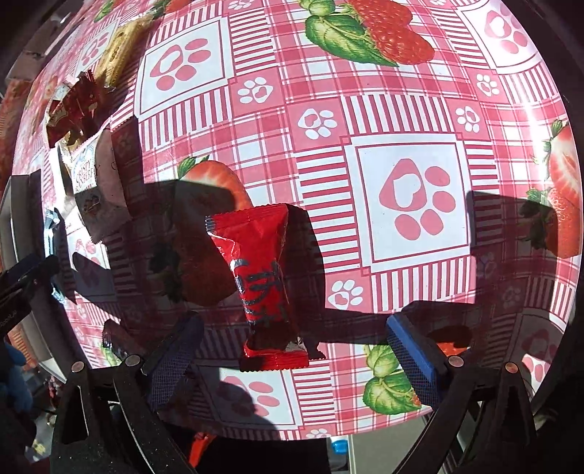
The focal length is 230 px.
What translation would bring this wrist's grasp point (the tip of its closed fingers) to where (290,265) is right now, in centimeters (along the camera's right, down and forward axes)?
(-0.3, -2.8, 0.4)

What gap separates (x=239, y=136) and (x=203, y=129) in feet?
0.09

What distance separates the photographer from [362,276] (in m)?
0.13

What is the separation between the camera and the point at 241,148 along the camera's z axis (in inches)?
4.79

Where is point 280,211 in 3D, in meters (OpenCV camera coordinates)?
(-0.006, -0.020, 0.108)

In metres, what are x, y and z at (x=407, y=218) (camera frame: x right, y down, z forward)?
(0.068, -0.020, 0.120)

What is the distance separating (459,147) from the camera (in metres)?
0.10

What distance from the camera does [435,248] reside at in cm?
12.1

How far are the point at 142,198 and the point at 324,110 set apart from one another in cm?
13.9

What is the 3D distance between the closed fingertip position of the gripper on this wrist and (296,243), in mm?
41

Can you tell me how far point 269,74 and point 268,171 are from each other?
6.9 centimetres

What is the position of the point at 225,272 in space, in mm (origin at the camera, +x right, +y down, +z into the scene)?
(-43, 13, 138)

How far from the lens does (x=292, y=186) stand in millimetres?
124

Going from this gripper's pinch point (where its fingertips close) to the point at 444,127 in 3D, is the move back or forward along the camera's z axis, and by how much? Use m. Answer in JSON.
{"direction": "back", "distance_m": 0.026}

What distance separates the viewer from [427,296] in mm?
128

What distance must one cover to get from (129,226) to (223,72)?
0.13m

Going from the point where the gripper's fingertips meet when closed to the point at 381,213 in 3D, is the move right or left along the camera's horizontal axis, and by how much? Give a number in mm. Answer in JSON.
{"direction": "right", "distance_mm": 50}

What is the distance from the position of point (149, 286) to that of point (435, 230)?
208 millimetres

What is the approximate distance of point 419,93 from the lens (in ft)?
0.33

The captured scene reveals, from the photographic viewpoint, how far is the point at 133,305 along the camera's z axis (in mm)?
155

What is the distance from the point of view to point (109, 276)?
0.503ft

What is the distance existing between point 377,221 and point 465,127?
98 millimetres
